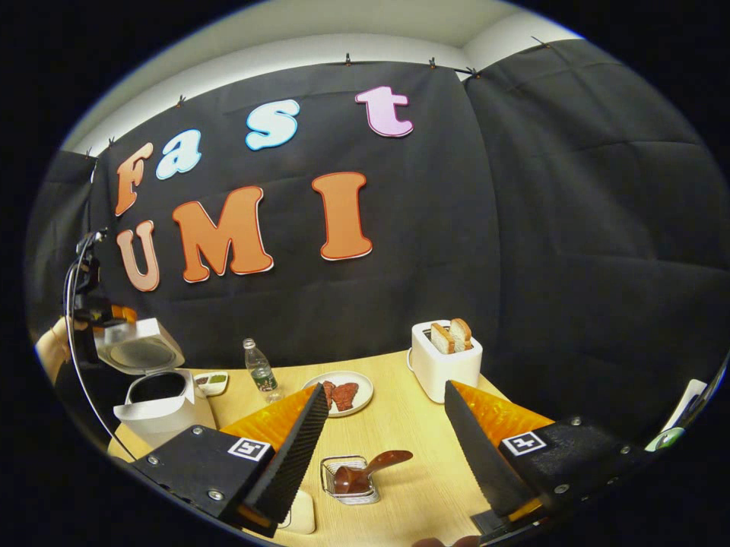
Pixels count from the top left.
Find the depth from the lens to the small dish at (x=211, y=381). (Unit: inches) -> It's about 26.4 inches away.
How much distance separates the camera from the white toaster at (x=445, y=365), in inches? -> The depth is 17.2 inches.
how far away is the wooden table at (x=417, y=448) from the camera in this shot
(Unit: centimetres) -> Close to 34.7 centimetres.
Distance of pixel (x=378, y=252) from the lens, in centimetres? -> 77.7 centimetres, roughly.
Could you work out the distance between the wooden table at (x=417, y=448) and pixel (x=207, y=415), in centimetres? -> approx 49.9 centimetres
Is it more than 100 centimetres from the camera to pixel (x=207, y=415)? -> No.
